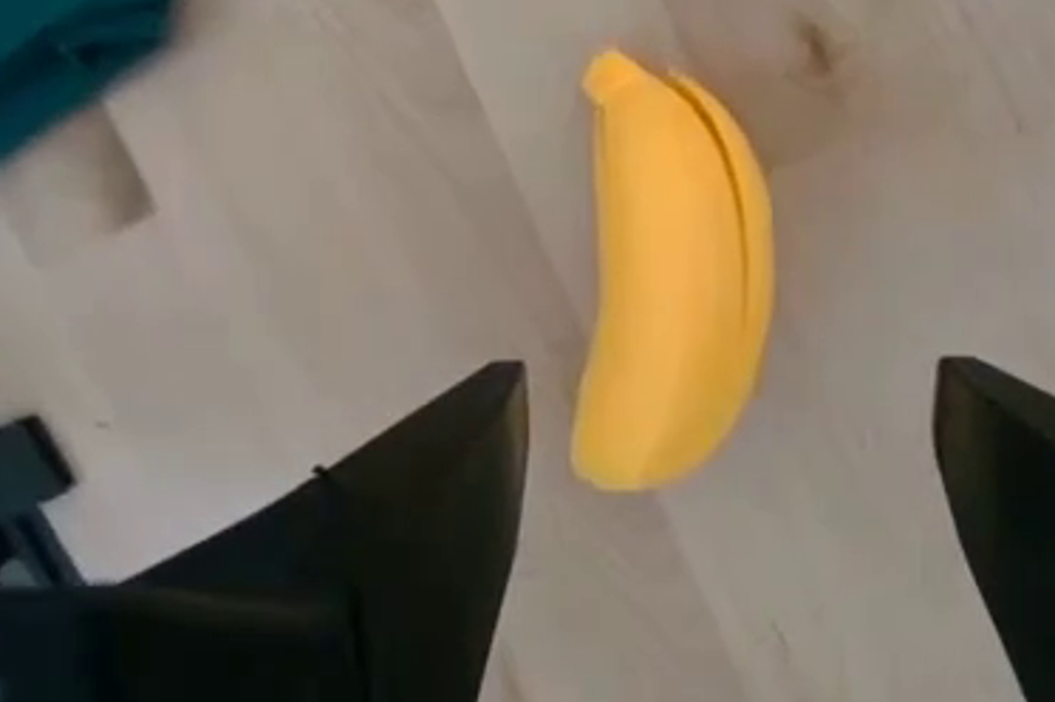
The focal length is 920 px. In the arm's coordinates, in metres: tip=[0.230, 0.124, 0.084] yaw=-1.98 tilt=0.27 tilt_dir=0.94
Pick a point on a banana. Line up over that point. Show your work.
Banana: pixel (677, 174)
Going straight down, the gripper lands at: (806, 200)
Offset right in the image ≈ -0.023 m
Offset up in the image ≈ 0.010 m
Image right, in the arm's axes = (cos(yaw), sin(yaw)) = (cos(-1.98), sin(-1.98)) = (-0.398, -0.917)
Image up, in the arm's axes = (-sin(yaw), cos(yaw)) = (0.917, -0.398)
Move = offset right * image right + offset up * image up = -0.023 * (-0.398, -0.917) + 0.010 * (0.917, -0.398) = (0.018, 0.017) m
New position = tip + move = (0.230, 0.124) + (0.018, 0.017) = (0.248, 0.141) m
Distance to move = sqrt(0.018^2 + 0.017^2) = 0.025 m
Lined up already (within 0.02 m)? 0.025 >= 0.02, so no
